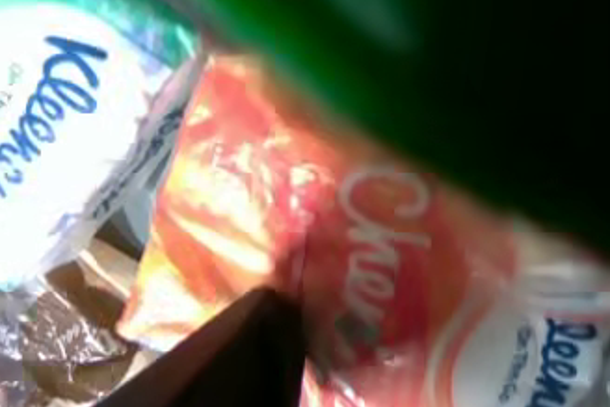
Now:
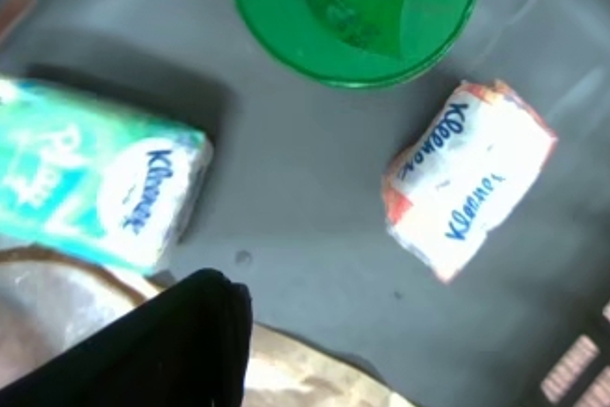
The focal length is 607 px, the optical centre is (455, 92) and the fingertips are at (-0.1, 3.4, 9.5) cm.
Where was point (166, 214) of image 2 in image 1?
[64, 192]
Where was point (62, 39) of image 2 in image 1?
out of view
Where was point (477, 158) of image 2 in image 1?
out of view
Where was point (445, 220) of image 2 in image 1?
out of view
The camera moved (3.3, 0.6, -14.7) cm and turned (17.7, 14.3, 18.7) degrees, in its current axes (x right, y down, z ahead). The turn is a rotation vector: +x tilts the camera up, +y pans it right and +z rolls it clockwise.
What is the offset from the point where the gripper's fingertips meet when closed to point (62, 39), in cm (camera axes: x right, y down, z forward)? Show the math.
Match in image 1: out of view, so can't triangulate
Estimated depth ≈ 22.4 cm
Right of the camera ≈ -14.7 cm
Down from the camera ≈ -2.0 cm
Offset = (right, down, depth) − fingertips = (-14.7, -2.0, 22.4) − (-0.1, 3.4, 9.5) = (-14.6, -5.4, 12.9) cm
Is that point where the fingertips would close? no
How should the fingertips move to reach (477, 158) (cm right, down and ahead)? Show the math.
Match in image 1: out of view, so can't triangulate
Estimated depth ≈ 16.9 cm
Right of the camera = (x − centre x) × depth / focal length = (477 − 455) × 16.9 / 607 = 0.6 cm
Down from the camera = (y − centre y) × depth / focal length = (158 − 92) × 16.9 / 607 = 1.8 cm
Offset = (right, down, depth) − fingertips = (0.6, 1.8, 16.9) − (-0.1, 3.4, 9.5) = (0.7, -1.6, 7.4) cm
Is that point where the fingertips would close? no
